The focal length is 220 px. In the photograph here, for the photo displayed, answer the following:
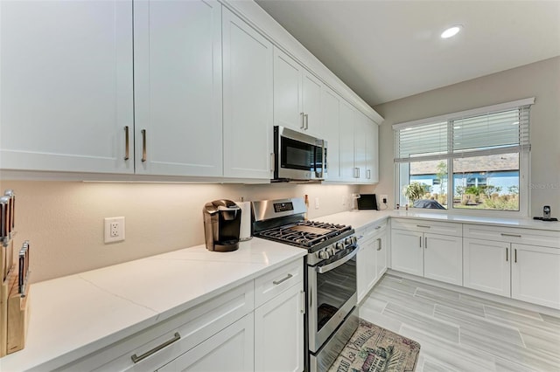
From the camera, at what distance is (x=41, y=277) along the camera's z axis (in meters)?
0.96

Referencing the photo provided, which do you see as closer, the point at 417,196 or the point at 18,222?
the point at 18,222

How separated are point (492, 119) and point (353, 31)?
2.36 meters

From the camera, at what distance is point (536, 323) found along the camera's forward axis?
7.04 ft

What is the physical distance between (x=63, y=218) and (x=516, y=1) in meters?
3.40

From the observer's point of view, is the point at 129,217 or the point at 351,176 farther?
the point at 351,176

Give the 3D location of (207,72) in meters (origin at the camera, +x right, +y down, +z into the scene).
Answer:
(-0.41, -0.64, 1.24)

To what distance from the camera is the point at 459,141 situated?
10.4 ft

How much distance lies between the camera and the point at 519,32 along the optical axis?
212cm

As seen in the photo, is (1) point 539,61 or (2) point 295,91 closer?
(2) point 295,91

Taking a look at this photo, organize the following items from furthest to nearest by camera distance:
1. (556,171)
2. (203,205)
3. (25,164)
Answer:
(556,171) → (203,205) → (25,164)

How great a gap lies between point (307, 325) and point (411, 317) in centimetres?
147

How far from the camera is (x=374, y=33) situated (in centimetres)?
211

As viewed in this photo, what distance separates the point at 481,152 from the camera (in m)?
3.00

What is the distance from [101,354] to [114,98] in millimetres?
907

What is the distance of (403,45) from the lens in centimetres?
229

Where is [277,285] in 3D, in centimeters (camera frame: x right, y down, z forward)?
(-1, 56, 124)

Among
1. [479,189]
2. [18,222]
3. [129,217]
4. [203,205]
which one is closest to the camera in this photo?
[18,222]

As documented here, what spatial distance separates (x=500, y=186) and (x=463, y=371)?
2.45 metres

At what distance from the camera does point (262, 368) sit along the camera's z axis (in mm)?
1147

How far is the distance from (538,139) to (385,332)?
2.90 meters

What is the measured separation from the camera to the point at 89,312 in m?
0.74

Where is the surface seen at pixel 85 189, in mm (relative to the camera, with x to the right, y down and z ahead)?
(-955, 15, 1082)
